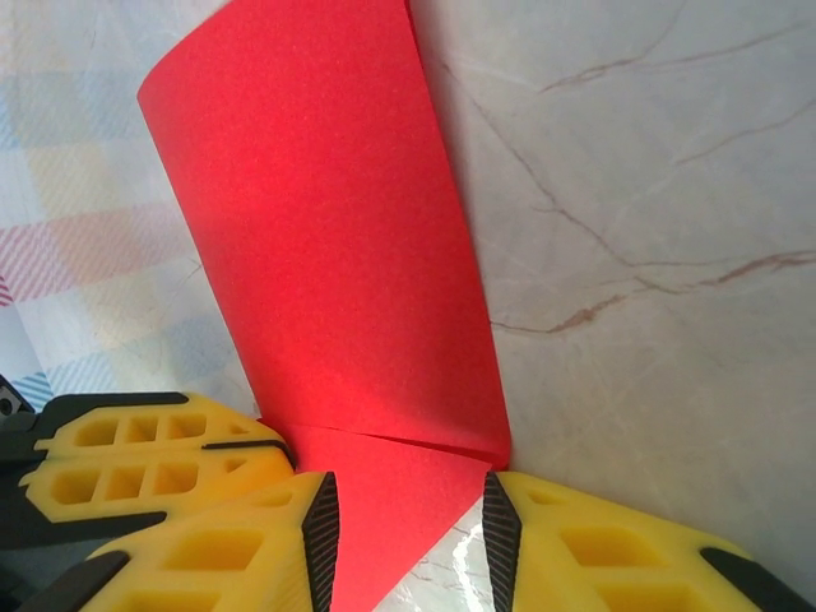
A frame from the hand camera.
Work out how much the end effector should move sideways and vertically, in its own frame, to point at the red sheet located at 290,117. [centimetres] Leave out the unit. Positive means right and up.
(-2.4, 6.2)
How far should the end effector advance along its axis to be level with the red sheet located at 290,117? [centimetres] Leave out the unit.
4.0
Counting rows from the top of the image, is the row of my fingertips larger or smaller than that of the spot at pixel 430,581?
smaller
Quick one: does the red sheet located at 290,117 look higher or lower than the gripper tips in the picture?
higher
